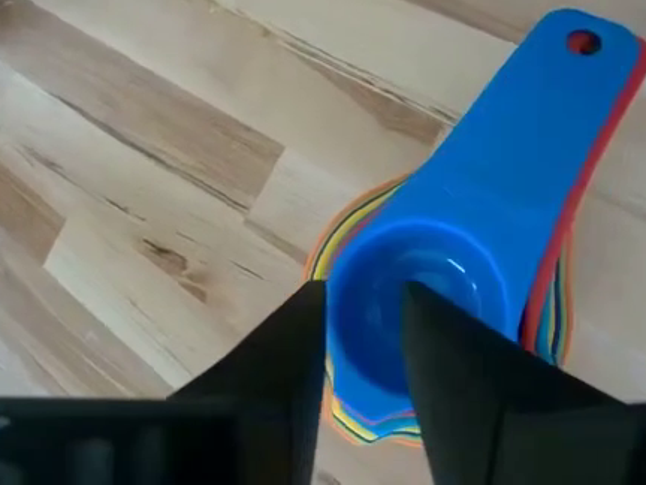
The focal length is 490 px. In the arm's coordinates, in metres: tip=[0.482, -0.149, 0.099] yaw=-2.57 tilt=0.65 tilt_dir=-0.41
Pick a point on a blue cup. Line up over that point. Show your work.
Blue cup: at (435, 267)
Going straight down, the gripper lands at: (446, 304)
Gap right in the picture ≈ 0.007 m (measured parallel to the ground, though from here the point appears left of the landing spot)
Gap up in the picture ≈ 0.011 m
Picture right, in the arm's axes = (cos(yaw), sin(yaw)) = (cos(-2.57), sin(-2.57)) = (-0.841, -0.541)
Picture up, in the arm's axes = (-sin(yaw), cos(yaw)) = (0.541, -0.841)
Move = gap right * picture right + gap up * picture up = 0.007 * (-0.841, -0.541) + 0.011 * (0.541, -0.841) = (0.000, -0.013) m
New position = tip + move = (0.482, -0.149) + (0.000, -0.013) = (0.482, -0.162) m
Length of the move = sqrt(0.000^2 + (-0.013)^2) = 0.013 m
Lined up before the move (within 0.02 m)? 0.013 < 0.02, so yes
